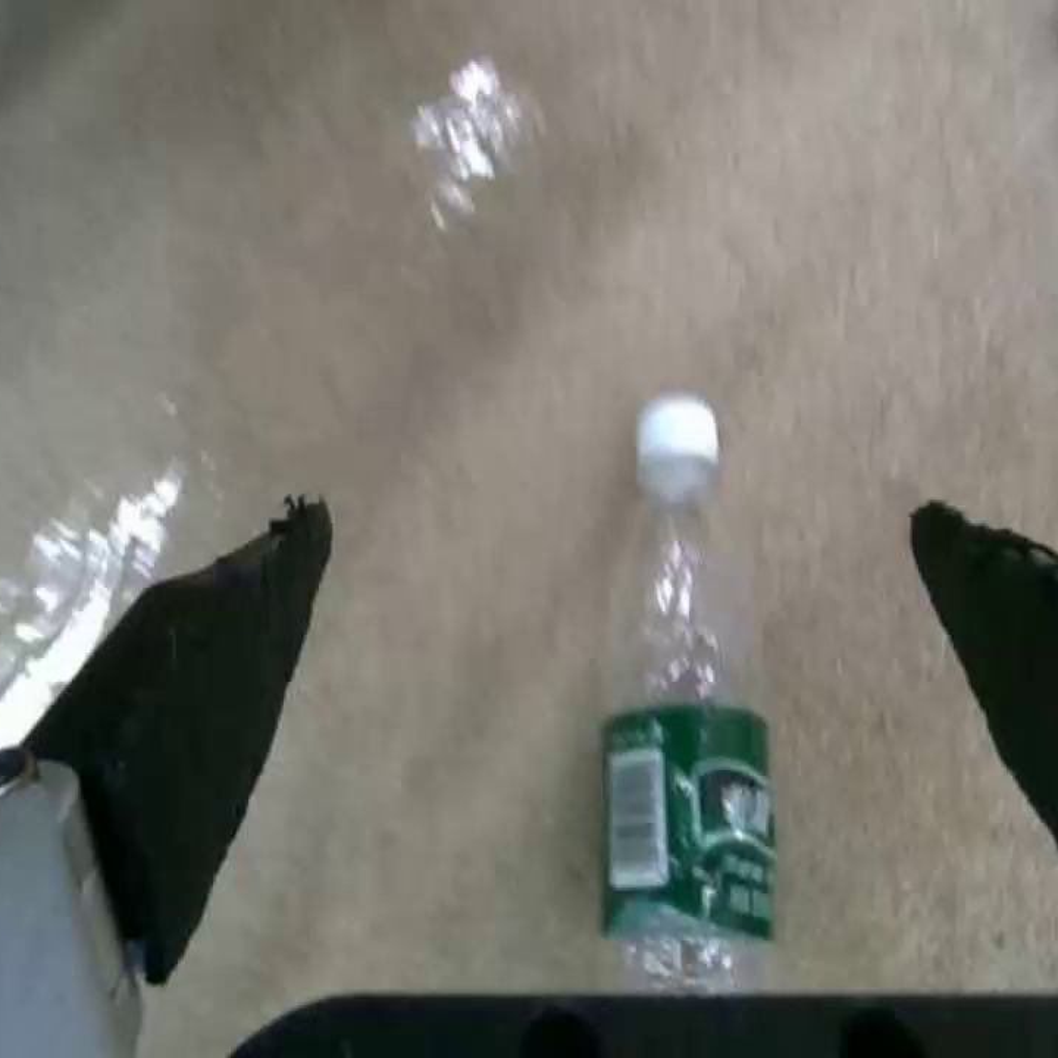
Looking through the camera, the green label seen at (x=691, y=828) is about 21 centimeters away.
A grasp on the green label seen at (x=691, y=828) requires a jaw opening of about 5 centimeters.
